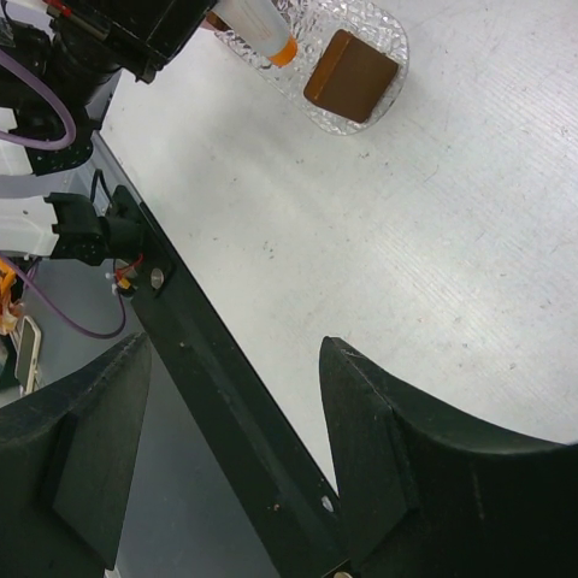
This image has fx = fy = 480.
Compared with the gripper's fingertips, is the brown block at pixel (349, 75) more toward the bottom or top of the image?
top

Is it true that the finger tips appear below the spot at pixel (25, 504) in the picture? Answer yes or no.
no

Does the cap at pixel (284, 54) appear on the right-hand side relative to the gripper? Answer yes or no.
yes

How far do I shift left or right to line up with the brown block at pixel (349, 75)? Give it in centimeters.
right 9.4 cm

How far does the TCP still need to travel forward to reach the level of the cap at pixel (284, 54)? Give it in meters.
0.319 m

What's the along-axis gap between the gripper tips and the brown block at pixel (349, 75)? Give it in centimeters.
31.0 cm

